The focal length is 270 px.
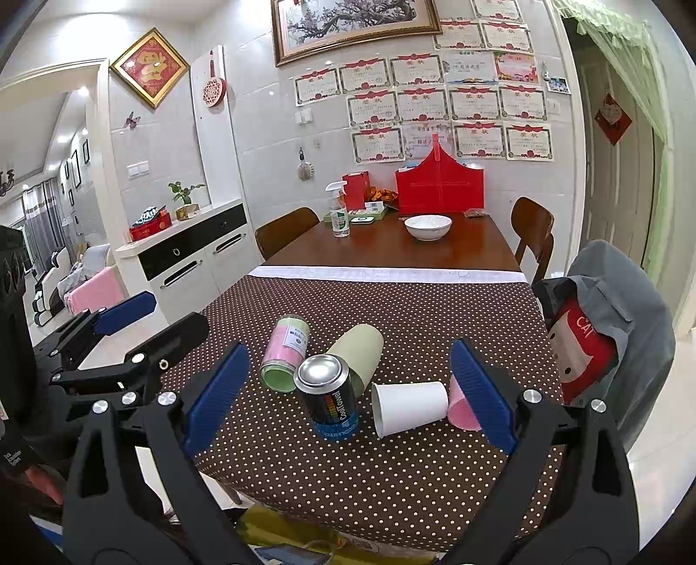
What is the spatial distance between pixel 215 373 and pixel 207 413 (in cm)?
1.6

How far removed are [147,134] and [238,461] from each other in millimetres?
1833

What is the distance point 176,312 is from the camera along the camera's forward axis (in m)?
1.207

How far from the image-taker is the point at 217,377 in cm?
8.0

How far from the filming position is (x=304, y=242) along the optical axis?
3.451 feet

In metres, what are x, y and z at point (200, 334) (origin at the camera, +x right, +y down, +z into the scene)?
(-0.079, 0.035, 0.124)

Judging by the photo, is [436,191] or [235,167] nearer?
[436,191]

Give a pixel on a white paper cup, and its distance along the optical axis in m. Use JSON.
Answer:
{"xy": [409, 413], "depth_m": 0.272}

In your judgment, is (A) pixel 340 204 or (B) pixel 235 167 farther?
(B) pixel 235 167

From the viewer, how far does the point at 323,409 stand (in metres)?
0.268

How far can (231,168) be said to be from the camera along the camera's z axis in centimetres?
162.8

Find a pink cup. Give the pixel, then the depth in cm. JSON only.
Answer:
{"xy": [461, 411], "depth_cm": 27.7}

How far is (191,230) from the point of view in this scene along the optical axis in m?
1.307

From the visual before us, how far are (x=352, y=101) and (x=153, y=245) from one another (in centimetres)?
126.8

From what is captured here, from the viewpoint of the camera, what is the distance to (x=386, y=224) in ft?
3.653

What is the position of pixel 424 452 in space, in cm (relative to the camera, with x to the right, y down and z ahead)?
(9.1, 22.3, 26.0)

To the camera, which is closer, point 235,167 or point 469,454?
point 469,454

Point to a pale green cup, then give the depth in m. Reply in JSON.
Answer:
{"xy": [359, 348], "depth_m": 0.369}

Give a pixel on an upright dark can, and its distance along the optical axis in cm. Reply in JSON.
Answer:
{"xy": [331, 396], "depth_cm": 26.2}

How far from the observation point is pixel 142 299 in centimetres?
16.4

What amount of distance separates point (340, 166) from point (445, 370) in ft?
4.228

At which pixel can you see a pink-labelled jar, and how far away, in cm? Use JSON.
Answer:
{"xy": [285, 352], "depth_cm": 38.4}
